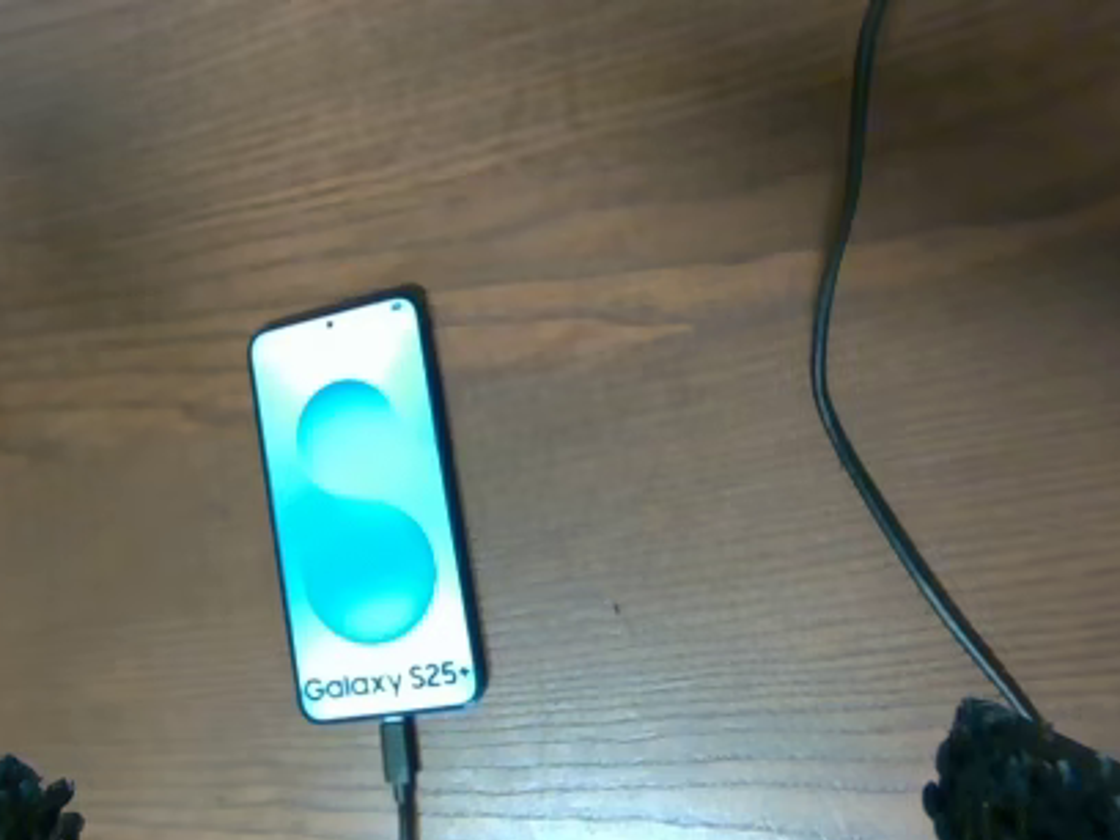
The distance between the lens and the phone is 345 millimeters.
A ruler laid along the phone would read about 158 millimeters.
